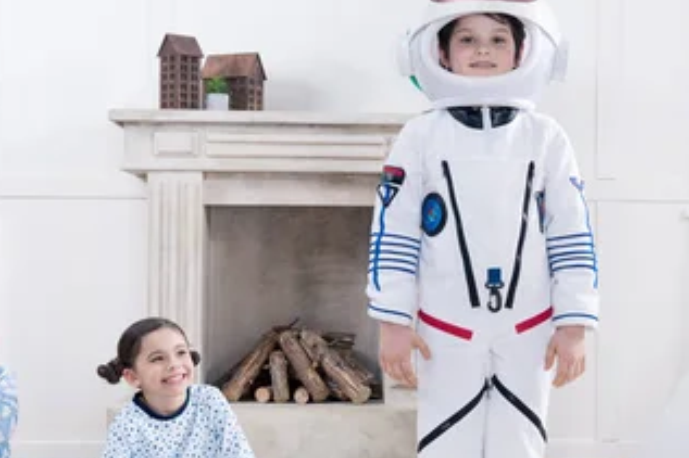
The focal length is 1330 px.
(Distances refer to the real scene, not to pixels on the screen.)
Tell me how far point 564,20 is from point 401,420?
61.7 inches

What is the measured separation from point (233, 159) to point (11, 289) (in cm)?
100

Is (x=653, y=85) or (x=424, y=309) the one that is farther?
(x=653, y=85)

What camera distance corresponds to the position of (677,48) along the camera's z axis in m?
4.68

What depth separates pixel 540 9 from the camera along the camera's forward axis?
2.31 m

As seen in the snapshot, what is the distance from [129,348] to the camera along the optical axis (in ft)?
9.63

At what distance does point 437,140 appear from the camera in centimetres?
234

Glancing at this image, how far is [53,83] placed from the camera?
15.4ft

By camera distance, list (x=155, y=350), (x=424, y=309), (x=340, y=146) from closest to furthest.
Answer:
(x=424, y=309)
(x=155, y=350)
(x=340, y=146)

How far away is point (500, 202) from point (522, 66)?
0.25 metres

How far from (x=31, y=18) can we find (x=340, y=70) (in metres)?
1.09

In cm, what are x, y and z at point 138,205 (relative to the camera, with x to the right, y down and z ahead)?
(-72, -8, 468)

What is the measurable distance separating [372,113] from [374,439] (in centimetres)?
105

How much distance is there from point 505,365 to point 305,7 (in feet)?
8.74

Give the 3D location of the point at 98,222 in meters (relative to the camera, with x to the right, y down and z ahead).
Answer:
(-0.85, -0.02, 4.68)

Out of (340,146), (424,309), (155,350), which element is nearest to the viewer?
(424,309)

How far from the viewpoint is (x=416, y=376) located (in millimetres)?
2323

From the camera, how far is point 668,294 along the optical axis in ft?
15.3

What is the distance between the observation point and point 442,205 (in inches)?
90.9

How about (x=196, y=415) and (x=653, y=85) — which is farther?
(x=653, y=85)

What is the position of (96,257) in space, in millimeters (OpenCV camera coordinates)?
(-859, 99, 4680)

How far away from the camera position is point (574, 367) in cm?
226
